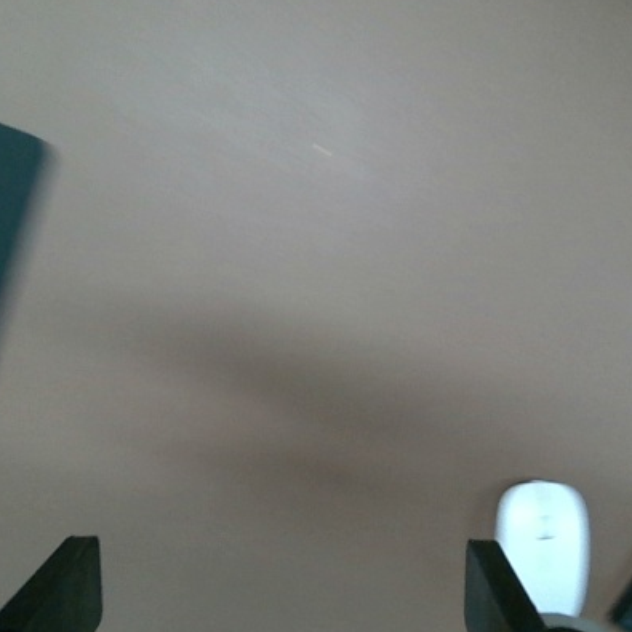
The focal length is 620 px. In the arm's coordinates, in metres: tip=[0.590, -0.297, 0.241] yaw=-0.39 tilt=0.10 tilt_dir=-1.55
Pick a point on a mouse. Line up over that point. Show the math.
Mouse: at (540, 516)
Going straight down, the gripper lands at: (292, 346)
Error right in the picture: about 0.164 m
Error up in the picture: about -0.118 m
Picture right, in the arm's axes = (cos(yaw), sin(yaw)) = (cos(-0.39), sin(-0.39)) = (0.925, -0.380)
Picture up, in the arm's axes = (-sin(yaw), cos(yaw)) = (0.380, 0.925)
Move = error right * picture right + error up * picture up = 0.164 * (0.925, -0.380) + (-0.118) * (0.380, 0.925) = (0.107, -0.171) m
New position = tip + move = (0.590, -0.297) + (0.107, -0.171) = (0.697, -0.468) m
Distance to move = sqrt(0.107^2 + (-0.171)^2) = 0.202 m
Lined up already (within 0.02 m)? 0.202 >= 0.02, so no
